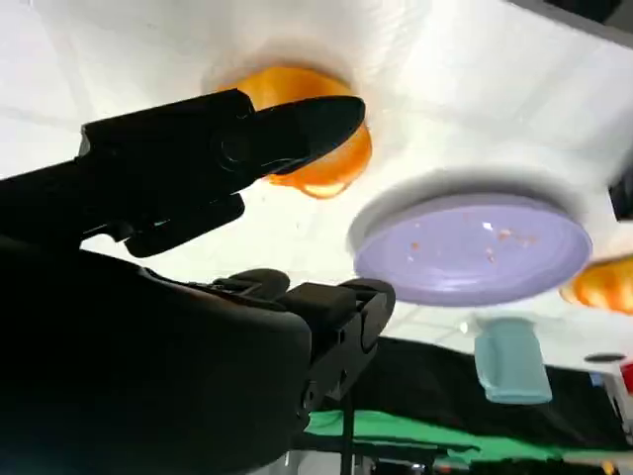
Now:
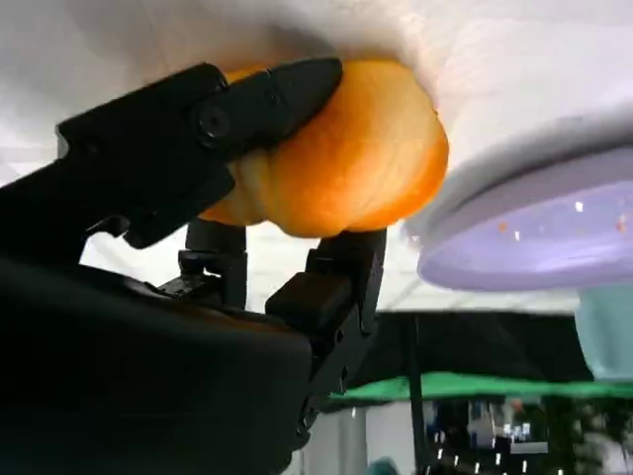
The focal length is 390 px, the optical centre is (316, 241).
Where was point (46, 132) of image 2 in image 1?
hidden
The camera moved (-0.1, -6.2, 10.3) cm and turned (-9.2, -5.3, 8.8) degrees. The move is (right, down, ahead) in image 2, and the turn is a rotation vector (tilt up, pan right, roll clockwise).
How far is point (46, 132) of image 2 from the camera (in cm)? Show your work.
Match in image 1: hidden, so can't triangulate
Depth ≈ 14.9 cm
